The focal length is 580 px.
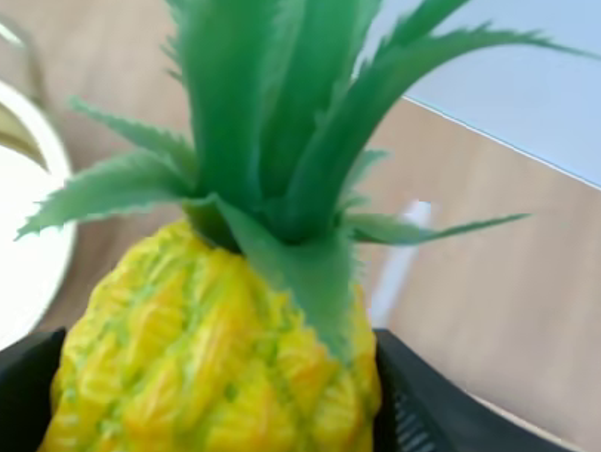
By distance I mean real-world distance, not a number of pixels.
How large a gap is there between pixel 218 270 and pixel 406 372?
3.5 centimetres

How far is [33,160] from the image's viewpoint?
0.32m

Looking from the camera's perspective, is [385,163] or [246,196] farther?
[385,163]

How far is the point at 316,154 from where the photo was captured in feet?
0.31

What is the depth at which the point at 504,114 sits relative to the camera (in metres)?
0.34

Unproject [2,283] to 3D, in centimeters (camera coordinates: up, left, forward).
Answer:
(-3.2, 16.7, 31.6)

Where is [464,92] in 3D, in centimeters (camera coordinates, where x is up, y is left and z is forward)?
(8.0, -9.7, 34.2)

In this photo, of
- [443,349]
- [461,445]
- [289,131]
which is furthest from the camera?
[443,349]

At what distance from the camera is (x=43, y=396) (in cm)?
10.5

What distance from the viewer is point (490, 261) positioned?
35.0 cm

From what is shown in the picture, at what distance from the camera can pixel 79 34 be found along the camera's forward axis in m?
0.36

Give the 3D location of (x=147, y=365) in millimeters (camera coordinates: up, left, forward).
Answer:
(-22, 24, 89)

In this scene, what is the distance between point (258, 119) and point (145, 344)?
0.04m

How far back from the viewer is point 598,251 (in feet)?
1.17

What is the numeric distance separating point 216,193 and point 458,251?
0.904 ft

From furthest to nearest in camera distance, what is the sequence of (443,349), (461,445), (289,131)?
(443,349), (289,131), (461,445)

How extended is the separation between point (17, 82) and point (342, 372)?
33.8cm

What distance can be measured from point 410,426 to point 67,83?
335 mm

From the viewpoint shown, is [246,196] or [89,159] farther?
[89,159]

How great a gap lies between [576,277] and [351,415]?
0.30 metres

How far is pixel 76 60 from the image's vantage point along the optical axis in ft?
1.17

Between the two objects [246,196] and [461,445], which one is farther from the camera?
[246,196]

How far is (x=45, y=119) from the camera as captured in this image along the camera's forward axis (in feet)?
0.90
